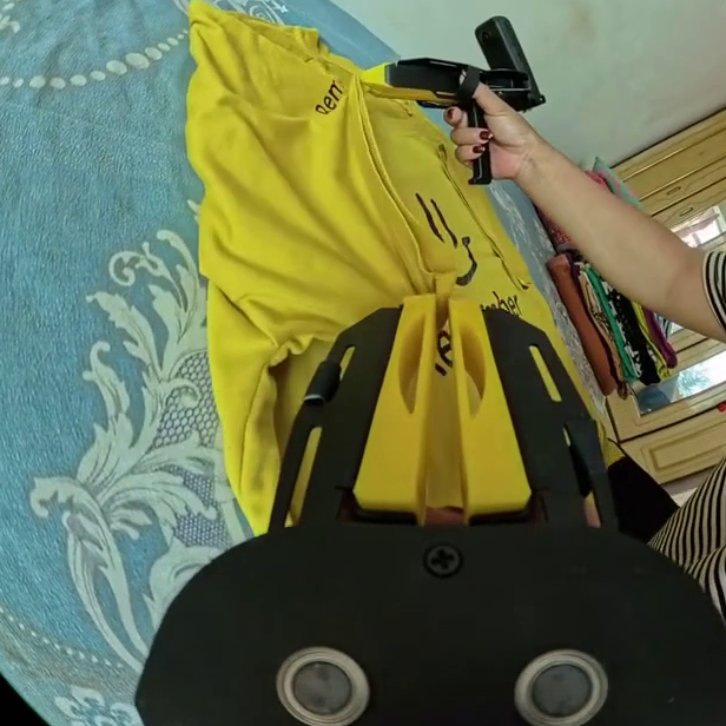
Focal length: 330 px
1. Distance of pixel column 199, row 146 from camera < 40 cm? Yes or no?
Yes.
2. In three-dimensional space, how far apart are pixel column 692, row 185 and pixel column 199, row 146, in cm? Digits only.
260.6
3. I need to know: is pixel column 580, row 143 nearer the camera than pixel column 475, row 14 is? Yes or no?
No.
4. Looking at this photo, is pixel column 692, row 185 or pixel column 160, row 434 farther from where the picture was taken?
pixel column 692, row 185
